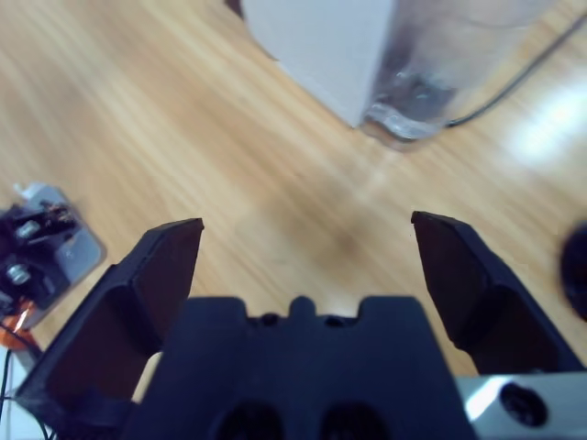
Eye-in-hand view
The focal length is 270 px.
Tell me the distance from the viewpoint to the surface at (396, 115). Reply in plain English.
The surface at (396, 115) appears at a camera distance of 24.2cm.
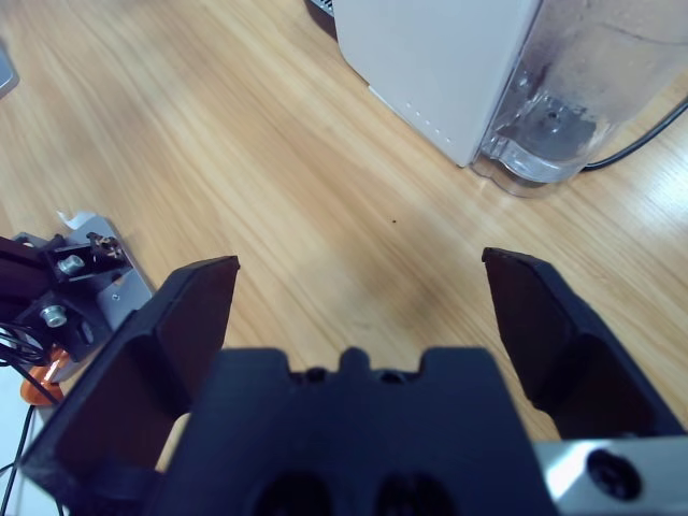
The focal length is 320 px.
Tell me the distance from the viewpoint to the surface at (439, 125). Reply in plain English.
The surface at (439, 125) appears at a camera distance of 25.8cm.
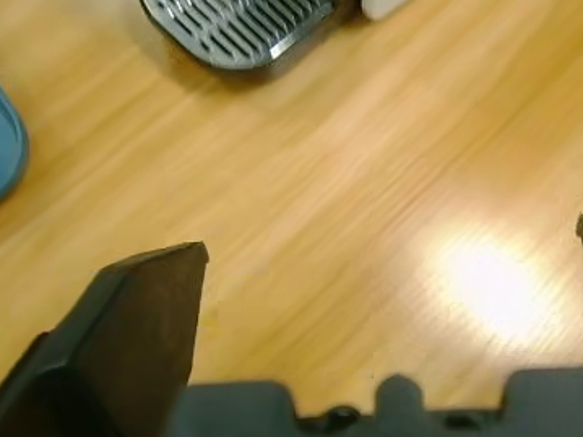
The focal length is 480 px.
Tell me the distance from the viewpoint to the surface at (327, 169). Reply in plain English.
The surface at (327, 169) appears at a camera distance of 27.2cm.
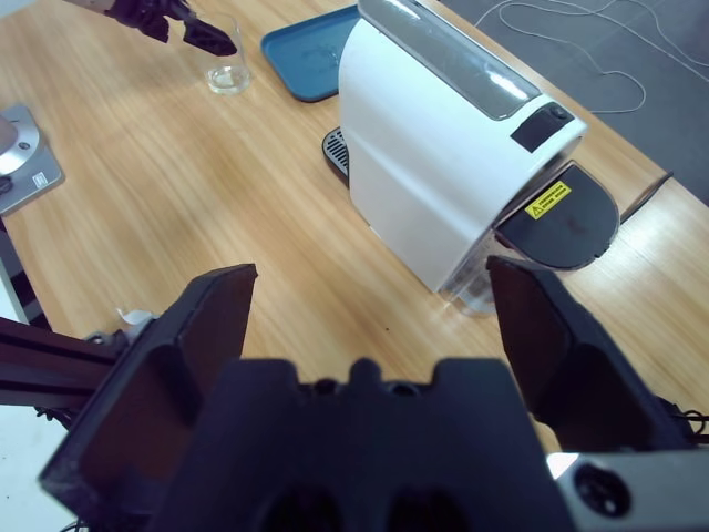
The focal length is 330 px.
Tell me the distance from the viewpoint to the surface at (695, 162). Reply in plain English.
The surface at (695, 162) appears at a camera distance of 148.5cm.
